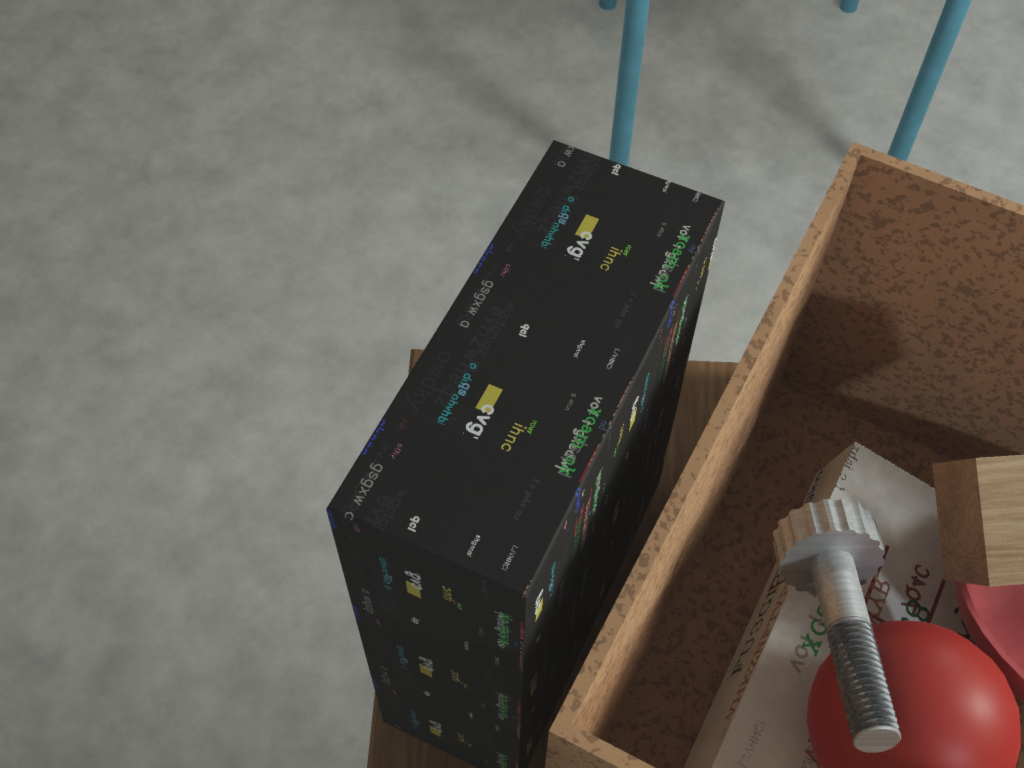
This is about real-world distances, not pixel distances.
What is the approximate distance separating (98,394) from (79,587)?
0.862 ft

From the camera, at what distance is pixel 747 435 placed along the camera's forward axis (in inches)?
22.13

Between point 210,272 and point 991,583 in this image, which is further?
point 210,272

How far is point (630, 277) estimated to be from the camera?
0.402 meters

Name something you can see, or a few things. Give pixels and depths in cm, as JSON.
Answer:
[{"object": "bolt", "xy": [835, 570], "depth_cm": 44.3}]

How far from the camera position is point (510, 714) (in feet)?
1.443

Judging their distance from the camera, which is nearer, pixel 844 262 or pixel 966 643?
pixel 966 643

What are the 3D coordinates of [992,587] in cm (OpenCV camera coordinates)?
(19.8, 8.4, 51.4)

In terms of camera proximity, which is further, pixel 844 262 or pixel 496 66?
pixel 496 66

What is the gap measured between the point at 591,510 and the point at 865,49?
1.696 meters

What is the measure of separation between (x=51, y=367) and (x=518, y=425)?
1.364 meters

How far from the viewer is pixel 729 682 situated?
50.7 cm

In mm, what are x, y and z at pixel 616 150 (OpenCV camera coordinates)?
(141, -315, 1683)

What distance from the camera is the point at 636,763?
357mm

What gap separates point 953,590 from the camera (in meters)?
0.516

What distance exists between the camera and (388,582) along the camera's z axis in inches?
15.18

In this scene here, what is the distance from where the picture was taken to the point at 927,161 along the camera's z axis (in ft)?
5.899

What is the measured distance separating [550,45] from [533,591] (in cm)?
167.0
